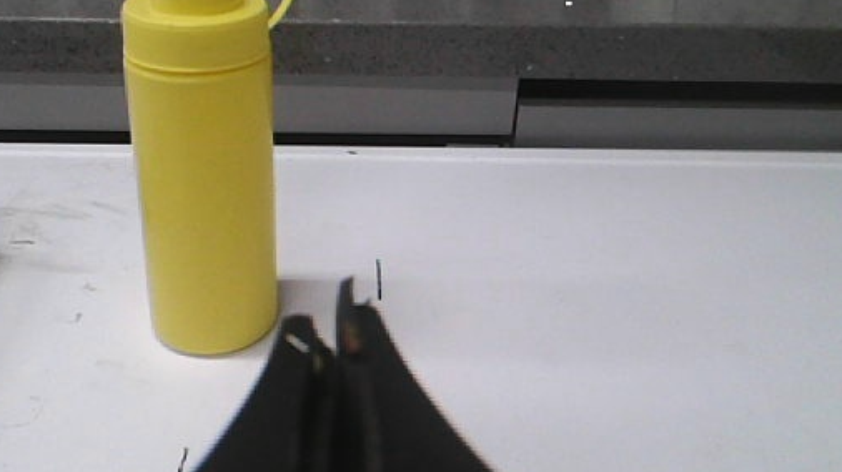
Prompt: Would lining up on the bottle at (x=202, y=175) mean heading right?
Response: No

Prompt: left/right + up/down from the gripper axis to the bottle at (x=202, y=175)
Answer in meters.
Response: Left 0.054 m, then down 0.062 m

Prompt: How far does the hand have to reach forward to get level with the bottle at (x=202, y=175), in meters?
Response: 0.225 m

